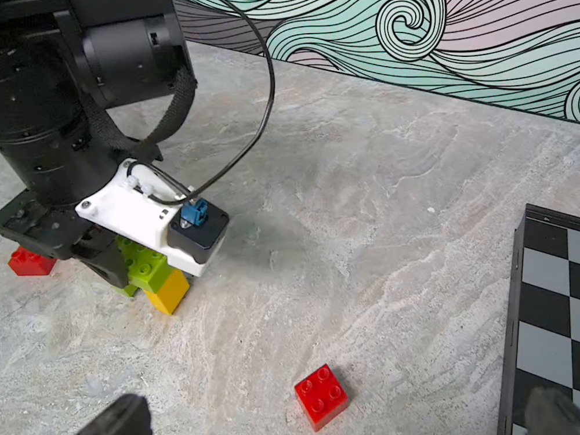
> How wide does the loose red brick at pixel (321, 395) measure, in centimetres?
Looks like 3.1 cm.
